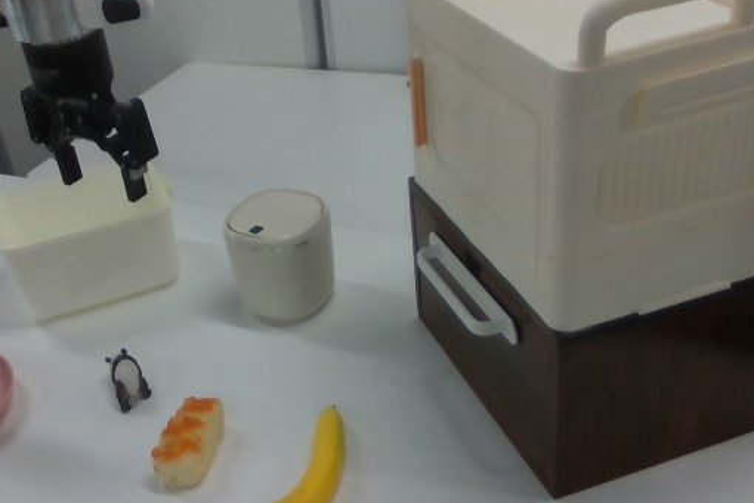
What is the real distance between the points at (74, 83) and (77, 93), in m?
0.010
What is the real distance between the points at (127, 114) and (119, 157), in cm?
5.0
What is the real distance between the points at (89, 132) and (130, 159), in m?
0.048
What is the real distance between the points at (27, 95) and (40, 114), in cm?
2.5
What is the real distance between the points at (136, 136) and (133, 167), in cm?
3.7
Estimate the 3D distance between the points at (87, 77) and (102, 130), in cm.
5.6
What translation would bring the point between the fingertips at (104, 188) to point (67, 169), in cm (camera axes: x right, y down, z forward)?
-4.0, -2.1, 1.0
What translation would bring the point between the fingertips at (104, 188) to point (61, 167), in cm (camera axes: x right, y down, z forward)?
-4.5, -2.1, 0.4
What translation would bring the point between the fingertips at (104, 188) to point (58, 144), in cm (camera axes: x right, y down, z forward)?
-4.2, -4.3, -1.7
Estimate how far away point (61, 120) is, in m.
0.859
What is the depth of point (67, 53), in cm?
79.5
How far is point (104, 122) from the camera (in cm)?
84.0
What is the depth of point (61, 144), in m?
0.910
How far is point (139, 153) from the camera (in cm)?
83.6
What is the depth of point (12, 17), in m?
0.779
